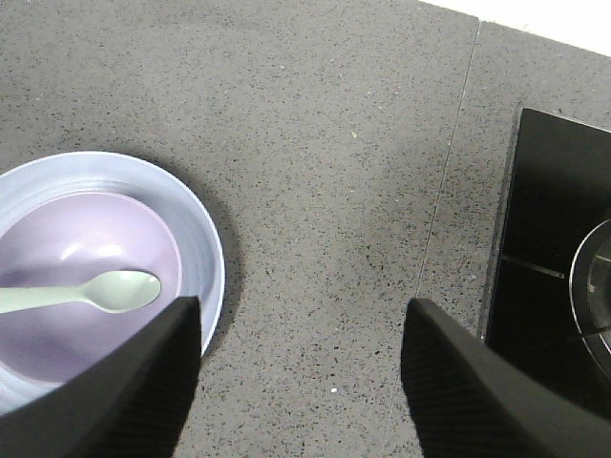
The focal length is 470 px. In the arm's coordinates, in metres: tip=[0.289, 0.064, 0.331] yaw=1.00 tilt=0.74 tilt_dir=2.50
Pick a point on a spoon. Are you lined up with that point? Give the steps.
Spoon: at (117, 291)
Going straight down, the gripper lands at: (275, 376)
Gap right in the picture ≈ -0.121 m
Gap up in the picture ≈ 0.059 m
Picture right, in the arm's axes = (cos(yaw), sin(yaw)) = (cos(1.00), sin(1.00)) = (0.540, 0.841)
Picture up, in the arm's axes = (-sin(yaw), cos(yaw)) = (-0.841, 0.540)
Move = gap right × picture right + gap up × picture up = -0.121 × (0.540, 0.841) + 0.059 × (-0.841, 0.540) = (-0.115, -0.070) m
Target = tip + move = (0.289, 0.064) + (-0.115, -0.070) = (0.174, -0.006) m
Distance to move = √((-0.115)² + (-0.070)²) = 0.135 m
Lined up (within 0.02 m)? 0.135 ≥ 0.02, so no
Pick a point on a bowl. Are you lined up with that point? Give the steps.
Bowl: at (48, 178)
Going straight down, the gripper lands at: (275, 376)
Gap right in the picture ≈ -0.194 m
Gap up in the picture ≈ 0.152 m
Picture right, in the arm's axes = (cos(yaw), sin(yaw)) = (cos(1.00), sin(1.00)) = (0.540, 0.841)
Picture up, in the arm's axes = (-sin(yaw), cos(yaw)) = (-0.841, 0.540)
Move = gap right × picture right + gap up × picture up = -0.194 × (0.540, 0.841) + 0.152 × (-0.841, 0.540) = (-0.233, -0.081) m
Target = tip + move = (0.289, 0.064) + (-0.233, -0.081) = (0.056, -0.017) m
Distance to move = √((-0.233)² + (-0.081)²) = 0.247 m
Lined up (within 0.02 m)? 0.247 ≥ 0.02, so no
